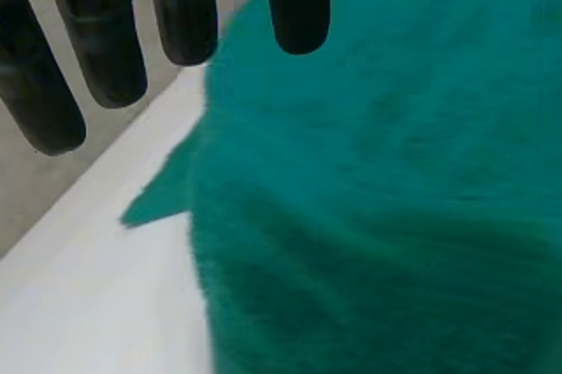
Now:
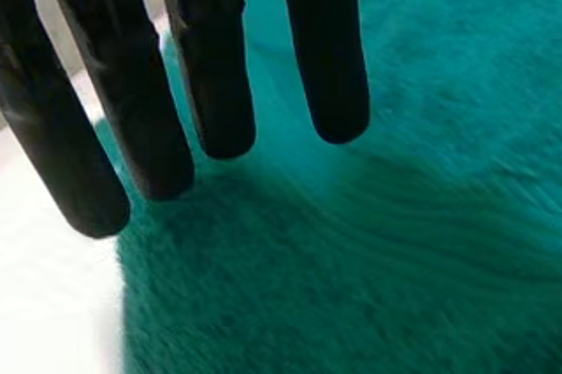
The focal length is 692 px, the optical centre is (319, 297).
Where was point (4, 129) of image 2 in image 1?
[67, 193]
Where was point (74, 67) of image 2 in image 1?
[117, 130]
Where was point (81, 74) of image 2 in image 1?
[125, 135]
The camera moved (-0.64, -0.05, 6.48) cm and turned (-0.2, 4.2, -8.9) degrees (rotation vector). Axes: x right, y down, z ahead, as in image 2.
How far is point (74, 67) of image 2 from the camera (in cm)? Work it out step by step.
Same point in image 1: (117, 130)
Lens distortion: small
Corrected for the turn = (117, 130) rotated by (0.2, -4.2, 8.9) degrees = (90, 90)
Shift in y = 90 − 67 = 23 px
Pixels from centre = 90 − 297 = -207 px
Depth = (focal length × move down − pixels from centre × move ahead) / shift = (692 × (-0.05) − (-207) × 6.48) / 23 = (-34.6 − (-1341.36)) / 23 = 1306.76 / 23 = 56.8 cm
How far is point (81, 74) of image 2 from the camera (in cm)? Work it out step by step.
Same point in image 1: (125, 135)
Lens distortion: small
Corrected for the turn = (125, 135) rotated by (0.2, -4.2, 8.9) degrees = (98, 96)
Shift in y = 96 − 74 = 22 px
Pixels from centre = 96 − 297 = -201 px
Depth = (focal length × move down − pixels from centre × move ahead) / shift = (692 × (-0.05) − (-201) × 6.48) / 22 = (-34.6 − (-1302.48)) / 22 = 1267.88 / 22 = 57.6 cm
